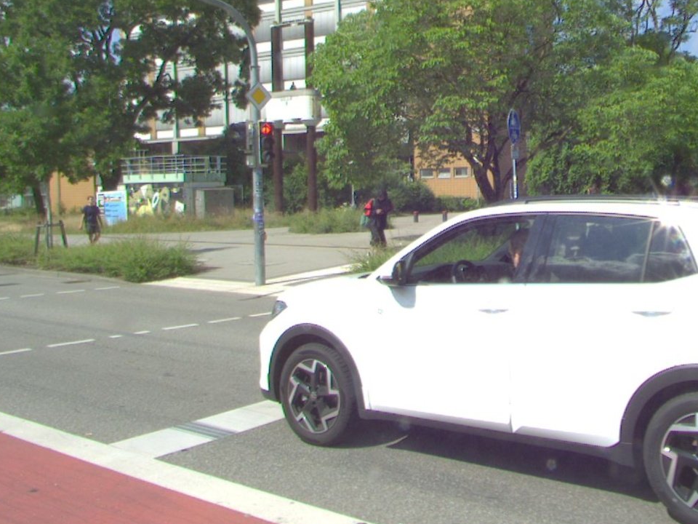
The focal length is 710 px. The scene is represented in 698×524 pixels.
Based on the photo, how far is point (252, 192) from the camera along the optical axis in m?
47.0

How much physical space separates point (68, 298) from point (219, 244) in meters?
11.4

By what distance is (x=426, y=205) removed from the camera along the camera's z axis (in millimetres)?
46887

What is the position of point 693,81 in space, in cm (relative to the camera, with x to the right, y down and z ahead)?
(935, -473, 1795)

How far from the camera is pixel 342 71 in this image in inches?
681

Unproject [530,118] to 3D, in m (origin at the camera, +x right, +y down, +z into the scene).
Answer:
(5.35, -4.06, 20.38)

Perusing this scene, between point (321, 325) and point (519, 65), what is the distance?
14.5m

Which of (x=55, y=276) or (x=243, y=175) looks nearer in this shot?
(x=55, y=276)

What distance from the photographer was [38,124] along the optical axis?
790 inches

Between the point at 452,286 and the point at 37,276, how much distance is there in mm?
16604

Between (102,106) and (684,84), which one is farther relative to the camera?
(102,106)

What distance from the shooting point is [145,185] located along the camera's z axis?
129 feet

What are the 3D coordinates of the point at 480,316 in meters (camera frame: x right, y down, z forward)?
(0.74, 0.29, 3.95)

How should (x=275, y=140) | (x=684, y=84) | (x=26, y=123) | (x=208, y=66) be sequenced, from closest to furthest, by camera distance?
1. (x=275, y=140)
2. (x=684, y=84)
3. (x=26, y=123)
4. (x=208, y=66)

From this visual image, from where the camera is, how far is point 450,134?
19.2 meters

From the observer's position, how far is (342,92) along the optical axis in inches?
729

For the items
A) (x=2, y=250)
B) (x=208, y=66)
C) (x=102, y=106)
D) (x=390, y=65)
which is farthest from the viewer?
(x=208, y=66)

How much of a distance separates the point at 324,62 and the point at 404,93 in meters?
2.46

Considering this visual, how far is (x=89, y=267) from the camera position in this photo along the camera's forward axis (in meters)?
19.1

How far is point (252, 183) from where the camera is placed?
47.7 metres

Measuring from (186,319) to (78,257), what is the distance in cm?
935

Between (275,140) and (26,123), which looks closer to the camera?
(275,140)

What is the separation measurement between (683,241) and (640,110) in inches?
565
